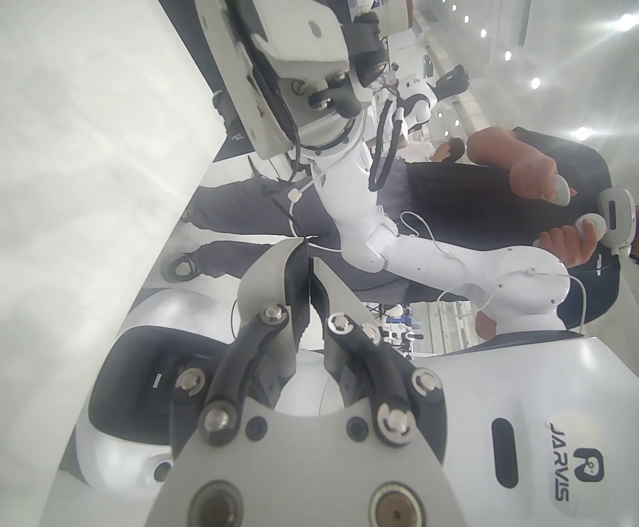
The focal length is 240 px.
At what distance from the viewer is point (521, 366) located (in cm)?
28.6

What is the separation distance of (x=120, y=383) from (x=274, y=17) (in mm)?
826

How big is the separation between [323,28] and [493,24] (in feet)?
22.628

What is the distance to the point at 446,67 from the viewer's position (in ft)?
15.327

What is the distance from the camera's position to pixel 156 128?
0.324m

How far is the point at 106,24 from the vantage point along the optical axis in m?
0.252

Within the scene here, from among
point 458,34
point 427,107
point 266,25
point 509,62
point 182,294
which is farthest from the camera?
point 458,34

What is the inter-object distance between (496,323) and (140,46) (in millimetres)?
691

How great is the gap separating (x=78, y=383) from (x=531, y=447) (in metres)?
0.478

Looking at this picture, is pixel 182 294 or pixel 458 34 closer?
pixel 182 294

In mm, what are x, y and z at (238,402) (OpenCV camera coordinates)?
(-19, 37, 62)

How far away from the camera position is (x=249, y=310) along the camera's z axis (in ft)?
0.335

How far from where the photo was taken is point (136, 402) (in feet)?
2.091

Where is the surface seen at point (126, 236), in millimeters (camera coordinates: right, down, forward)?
(-223, -33, 280)

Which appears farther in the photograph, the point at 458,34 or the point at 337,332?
the point at 458,34

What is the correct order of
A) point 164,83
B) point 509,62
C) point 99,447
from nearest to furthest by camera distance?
point 164,83 < point 99,447 < point 509,62

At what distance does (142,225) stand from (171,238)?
0.889m

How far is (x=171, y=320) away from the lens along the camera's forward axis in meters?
0.709

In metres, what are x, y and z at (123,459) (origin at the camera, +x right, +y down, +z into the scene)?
(-0.459, 0.480, 0.536)

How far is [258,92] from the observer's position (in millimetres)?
69

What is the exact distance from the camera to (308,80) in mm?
84

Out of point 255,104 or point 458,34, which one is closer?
point 255,104

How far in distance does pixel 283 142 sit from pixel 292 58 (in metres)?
0.023
